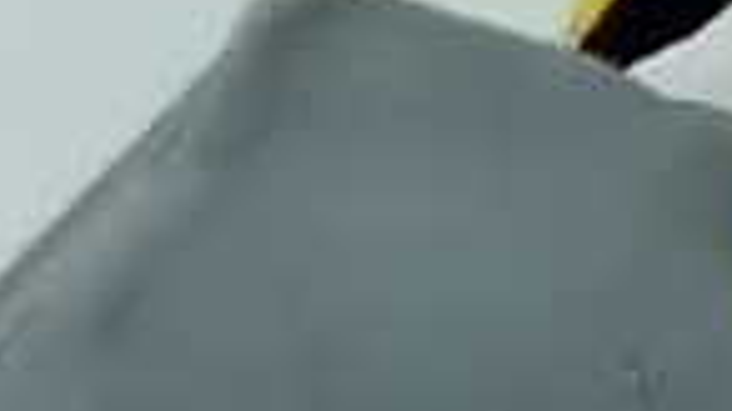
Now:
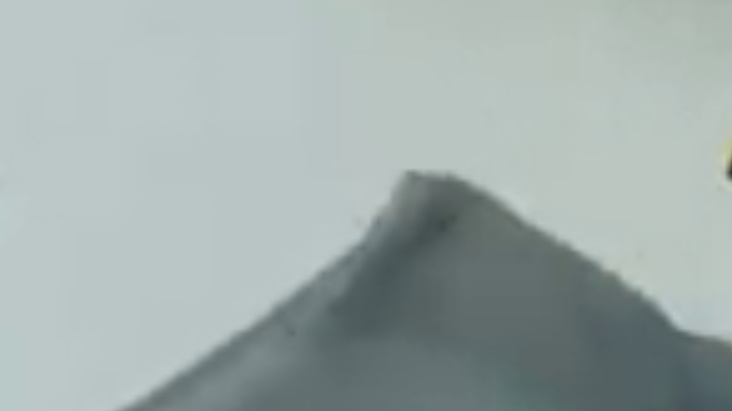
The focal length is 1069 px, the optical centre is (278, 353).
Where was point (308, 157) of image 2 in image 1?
out of view
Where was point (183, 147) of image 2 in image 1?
out of view
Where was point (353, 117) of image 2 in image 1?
out of view
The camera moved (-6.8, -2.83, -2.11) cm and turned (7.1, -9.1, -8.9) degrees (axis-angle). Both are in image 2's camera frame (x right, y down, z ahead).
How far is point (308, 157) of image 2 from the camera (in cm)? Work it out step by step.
Match in image 1: out of view, so can't triangulate
Depth ≈ 38.2 cm
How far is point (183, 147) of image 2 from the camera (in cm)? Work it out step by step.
Match in image 1: out of view, so can't triangulate
Depth ≈ 39.2 cm
